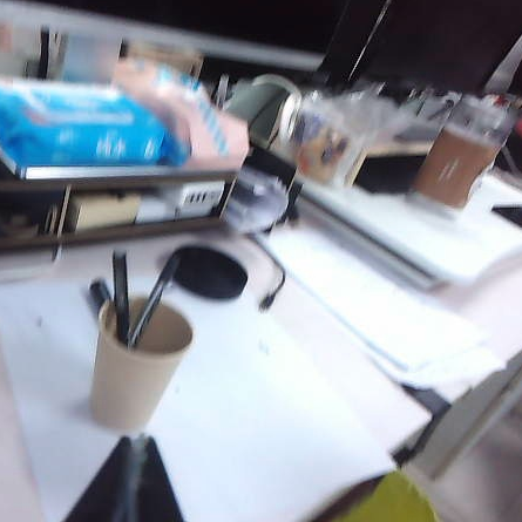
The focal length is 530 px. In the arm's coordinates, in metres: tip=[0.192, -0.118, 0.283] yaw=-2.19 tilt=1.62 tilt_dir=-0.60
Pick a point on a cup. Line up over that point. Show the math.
Cup: at (139, 364)
Going straight down, the gripper lands: below the image
Offset right in the image ≈ 0.016 m
Offset up in the image ≈ 0.232 m
Image right, in the arm's axes = (cos(yaw), sin(yaw)) = (cos(-2.19), sin(-2.19)) = (-0.580, -0.814)
Image up, in the arm's axes = (-sin(yaw), cos(yaw)) = (0.814, -0.580)
Move = offset right * image right + offset up * image up = 0.016 * (-0.580, -0.814) + 0.232 * (0.814, -0.580) = (0.180, -0.148) m
New position = tip + move = (0.192, -0.118) + (0.180, -0.148) = (0.372, -0.266) m
Length of the move = sqrt(0.180^2 + (-0.148)^2) = 0.233 m
Lined up before the move (within 0.02 m)? 0.233 >= 0.02, so no
